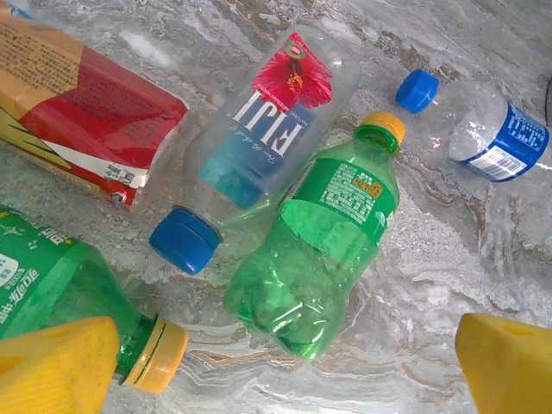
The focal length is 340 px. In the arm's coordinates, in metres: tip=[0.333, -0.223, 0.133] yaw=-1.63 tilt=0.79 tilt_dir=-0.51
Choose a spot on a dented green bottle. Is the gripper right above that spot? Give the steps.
Dented green bottle: at (323, 241)
Spot straight below the gripper: (205, 314)
Gap right in the picture ≈ 0.046 m
Gap up in the picture ≈ 0.036 m
Picture right, in the arm's axes = (cos(yaw), sin(yaw)) = (cos(-1.63), sin(-1.63)) = (-0.059, -0.998)
Picture up, in the arm's axes = (-sin(yaw), cos(yaw)) = (0.998, -0.059)
Move = gap right × picture right + gap up × picture up = 0.046 × (-0.059, -0.998) + 0.036 × (0.998, -0.059) = (0.033, -0.048) m
Goal = tip + move = (0.333, -0.223) + (0.033, -0.048) = (0.366, -0.271) m
Distance to move = √(0.033² + (-0.048)²) = 0.058 m
Lined up (within 0.02 m)? 0.058 ≥ 0.02, so no
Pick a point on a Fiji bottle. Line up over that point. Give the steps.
Fiji bottle: at (263, 138)
Spot straight below the gripper: (205, 314)
Gap right in the picture ≈ 0.014 m
Gap up in the picture ≈ 0.087 m
Picture right, in the arm's axes = (cos(yaw), sin(yaw)) = (cos(-1.63), sin(-1.63)) = (-0.059, -0.998)
Picture up, in the arm's axes = (-sin(yaw), cos(yaw)) = (0.998, -0.059)
Move = gap right × picture right + gap up × picture up = 0.014 × (-0.059, -0.998) + 0.087 × (0.998, -0.059) = (0.086, -0.019) m
Goal = tip + move = (0.333, -0.223) + (0.086, -0.019) = (0.419, -0.242) m
Distance to move = √(0.086² + (-0.019)²) = 0.088 m
Lined up before moving (within 0.02 m)? 0.088 ≥ 0.02, so no
